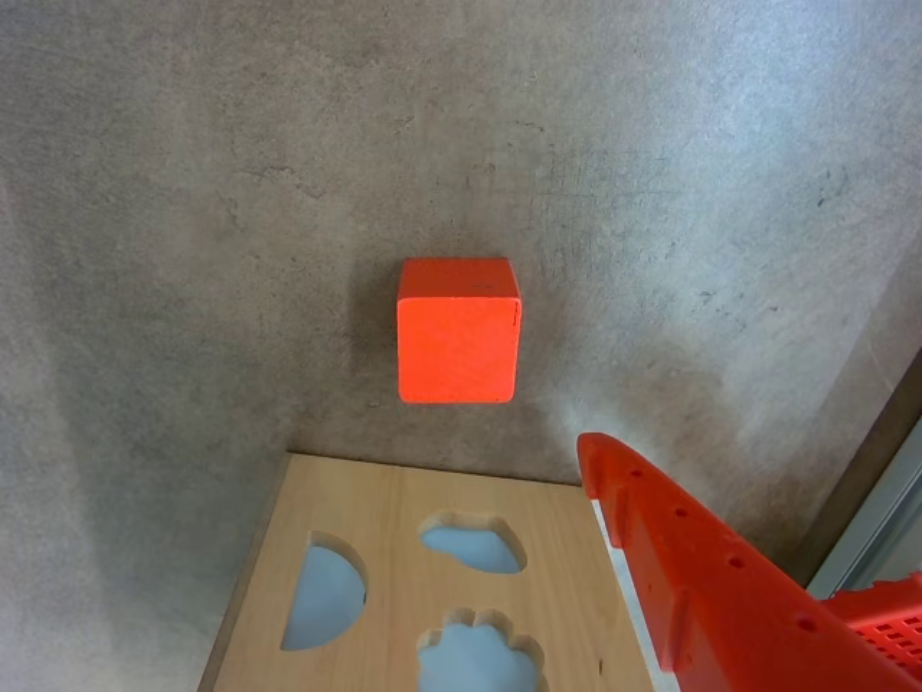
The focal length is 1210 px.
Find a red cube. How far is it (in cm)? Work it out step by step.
Position in the image: (460, 330)
Edges: (459, 258), (459, 402)
Size in the image = 402 - 258 = 144 px
Physical size: about 3.3 cm
Depth = focal length * physical size / size in the image = 1210 * 3.3 / 144 = 27.7 cm
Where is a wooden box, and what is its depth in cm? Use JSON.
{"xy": [391, 506], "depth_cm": 31.6}
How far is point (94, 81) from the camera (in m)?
0.219
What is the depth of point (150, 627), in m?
0.363
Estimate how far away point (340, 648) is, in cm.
25.5
